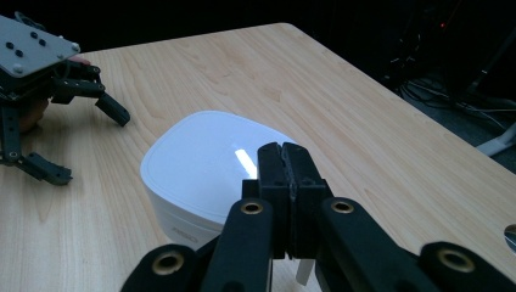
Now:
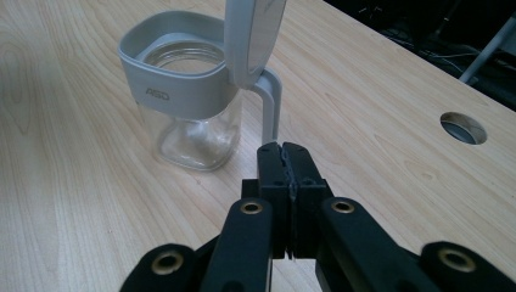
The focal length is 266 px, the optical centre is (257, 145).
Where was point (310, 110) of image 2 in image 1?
hidden
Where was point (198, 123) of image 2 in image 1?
hidden
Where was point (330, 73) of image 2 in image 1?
[369, 162]
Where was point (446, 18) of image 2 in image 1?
[483, 71]
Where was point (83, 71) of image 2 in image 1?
[112, 146]
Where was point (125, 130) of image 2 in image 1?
[145, 225]
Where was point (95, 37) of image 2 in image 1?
[129, 106]
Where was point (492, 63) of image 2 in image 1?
out of view
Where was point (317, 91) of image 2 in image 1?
[355, 186]
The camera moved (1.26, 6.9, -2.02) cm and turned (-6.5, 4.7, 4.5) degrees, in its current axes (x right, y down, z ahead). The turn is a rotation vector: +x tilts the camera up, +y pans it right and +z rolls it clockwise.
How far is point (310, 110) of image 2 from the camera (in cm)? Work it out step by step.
Same point in image 1: hidden, so can't triangulate
Depth by eye ~ 29.8 cm
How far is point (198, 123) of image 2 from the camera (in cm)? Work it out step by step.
Same point in image 1: hidden, so can't triangulate
Depth by eye ~ 20.1 cm
